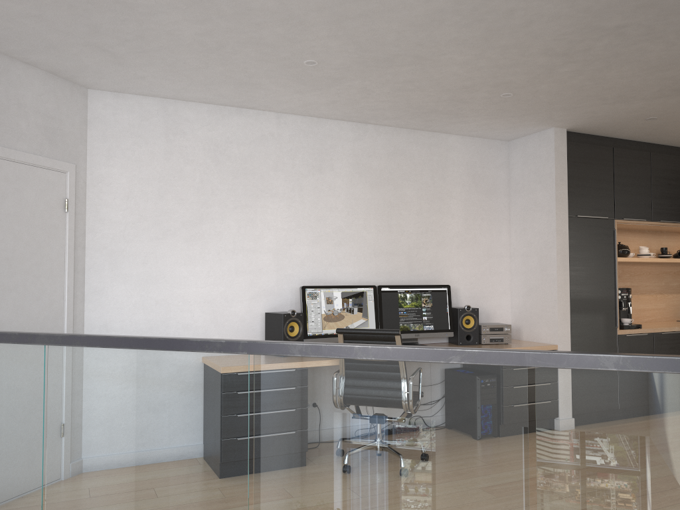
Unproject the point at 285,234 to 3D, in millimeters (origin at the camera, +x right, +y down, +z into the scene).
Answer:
(-447, -165, 4804)

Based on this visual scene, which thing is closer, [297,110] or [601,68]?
[601,68]

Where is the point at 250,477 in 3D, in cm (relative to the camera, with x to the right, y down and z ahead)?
(-60, 150, 396)

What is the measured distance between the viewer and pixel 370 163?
517cm

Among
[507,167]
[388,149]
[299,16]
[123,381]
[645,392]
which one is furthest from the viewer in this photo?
[507,167]

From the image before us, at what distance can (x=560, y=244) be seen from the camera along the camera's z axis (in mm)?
5276

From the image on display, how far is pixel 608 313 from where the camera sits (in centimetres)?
550

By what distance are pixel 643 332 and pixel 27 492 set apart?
17.4ft

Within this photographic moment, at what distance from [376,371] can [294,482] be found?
0.52 metres

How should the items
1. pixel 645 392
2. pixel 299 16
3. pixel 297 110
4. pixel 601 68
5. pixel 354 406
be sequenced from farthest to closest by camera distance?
pixel 297 110 → pixel 601 68 → pixel 299 16 → pixel 354 406 → pixel 645 392

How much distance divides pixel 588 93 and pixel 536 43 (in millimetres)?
1165

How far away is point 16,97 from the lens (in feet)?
12.0

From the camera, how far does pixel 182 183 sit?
4.47 metres

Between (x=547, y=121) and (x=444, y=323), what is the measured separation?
197 centimetres

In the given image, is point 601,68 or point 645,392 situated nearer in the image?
point 645,392

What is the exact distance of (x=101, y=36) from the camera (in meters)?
3.30

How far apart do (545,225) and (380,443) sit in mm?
3864

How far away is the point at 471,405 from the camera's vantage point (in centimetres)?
195

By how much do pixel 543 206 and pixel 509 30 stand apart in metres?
2.49

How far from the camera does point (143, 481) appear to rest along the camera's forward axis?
2381 millimetres

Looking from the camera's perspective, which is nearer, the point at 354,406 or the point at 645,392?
the point at 645,392

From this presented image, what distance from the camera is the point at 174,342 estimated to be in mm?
2330

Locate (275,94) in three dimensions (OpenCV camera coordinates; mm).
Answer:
(-478, -1185, 4351)
